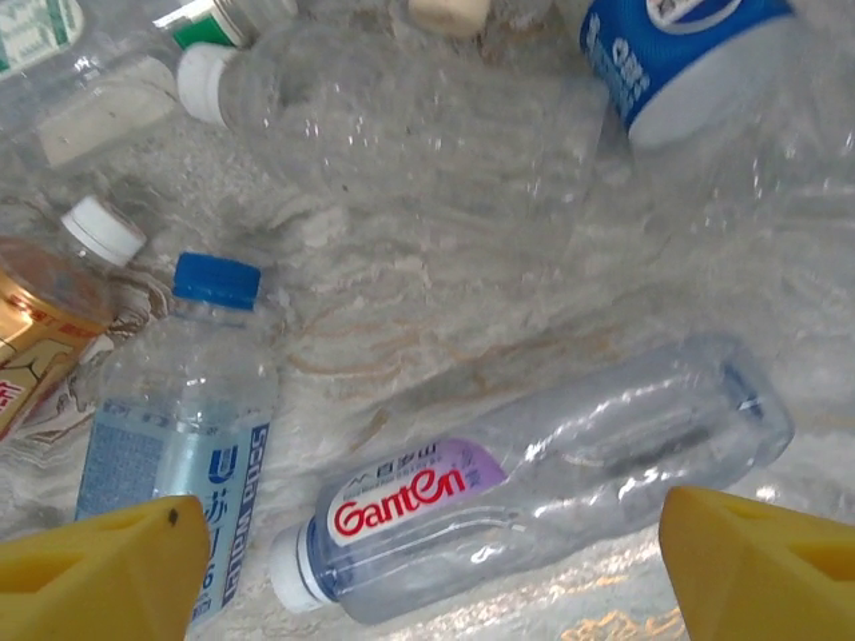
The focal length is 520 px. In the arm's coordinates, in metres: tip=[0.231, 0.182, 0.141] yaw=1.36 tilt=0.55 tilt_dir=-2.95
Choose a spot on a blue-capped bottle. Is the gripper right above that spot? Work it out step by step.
Blue-capped bottle: pixel (181, 428)
Where the gripper would land: (493, 438)
Gap right in the image ≈ -0.108 m
Gap up in the image ≈ 0.006 m
Image right, in the arm's axes = (cos(yaw), sin(yaw)) = (cos(1.36), sin(1.36)) = (0.209, 0.978)
Image up, in the arm's axes = (-sin(yaw), cos(yaw)) = (-0.978, 0.209)
Move = gap right × image right + gap up × image up = -0.108 × (0.209, 0.978) + 0.006 × (-0.978, 0.209) = (-0.028, -0.104) m
Goal = tip + move = (0.231, 0.182) + (-0.028, -0.104) = (0.203, 0.078) m
Distance to move = √((-0.028)² + (-0.104)²) = 0.108 m
Lined up (within 0.02 m)? 0.108 ≥ 0.02, so no
